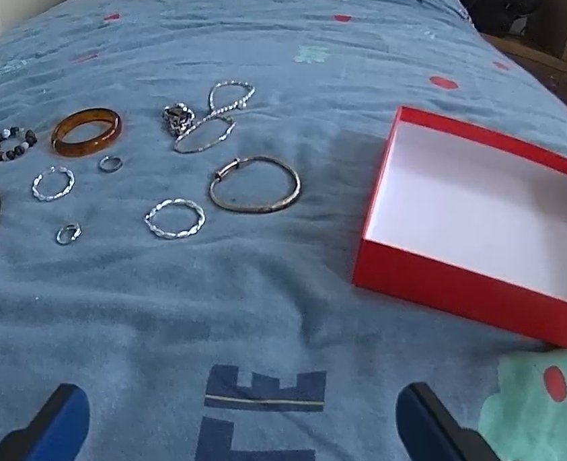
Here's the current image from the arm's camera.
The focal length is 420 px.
closer one (the spot at pixel 518,114, the red box @ 504,221)	The red box @ 504,221
farthest of the spot at pixel 309,200 and the spot at pixel 533,456	The spot at pixel 309,200
the spot at pixel 307,237 vs the spot at pixel 416,76 nearer camera	The spot at pixel 307,237
